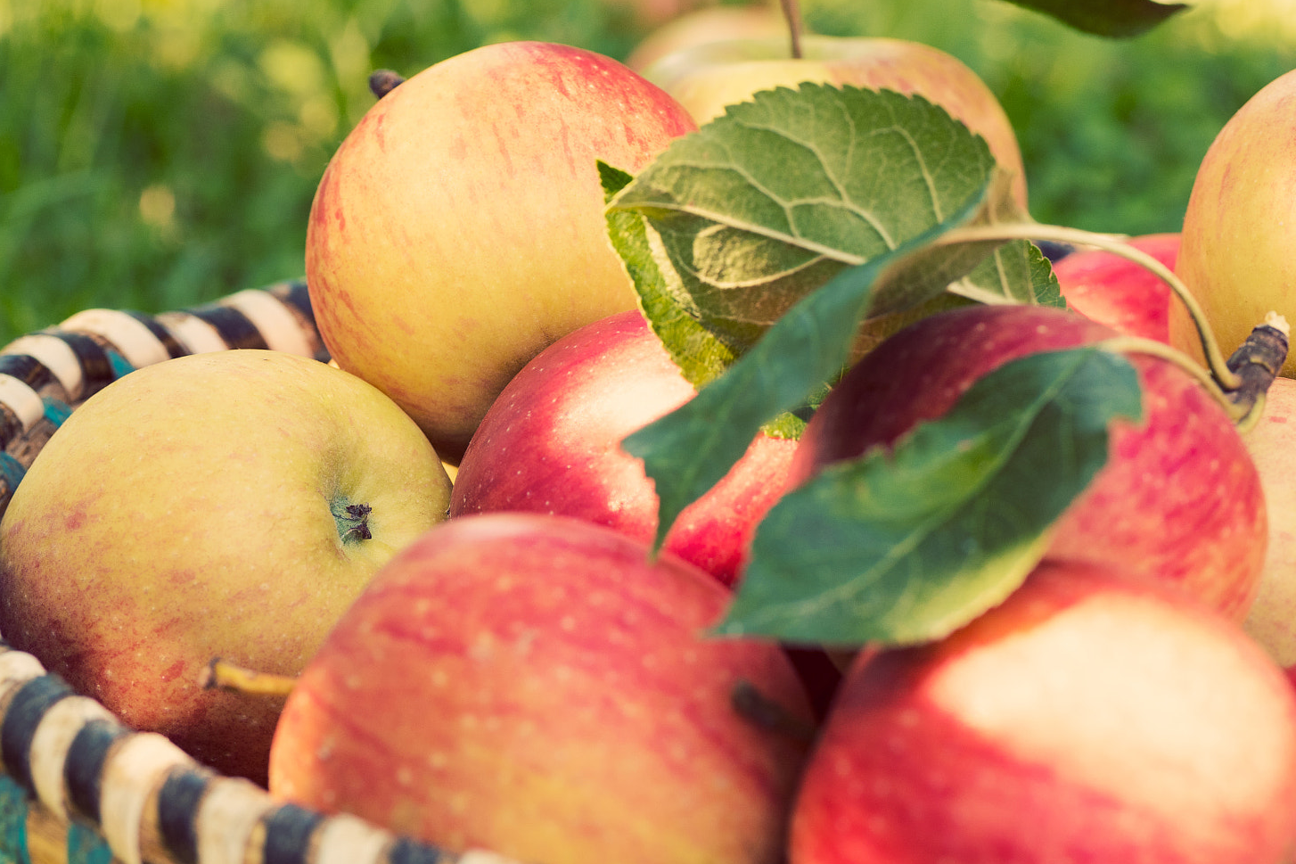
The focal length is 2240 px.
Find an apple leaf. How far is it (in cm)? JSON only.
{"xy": [936, 509], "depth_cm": 29.3}
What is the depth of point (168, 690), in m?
0.388
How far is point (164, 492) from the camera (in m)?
0.392
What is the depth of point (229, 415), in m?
0.405
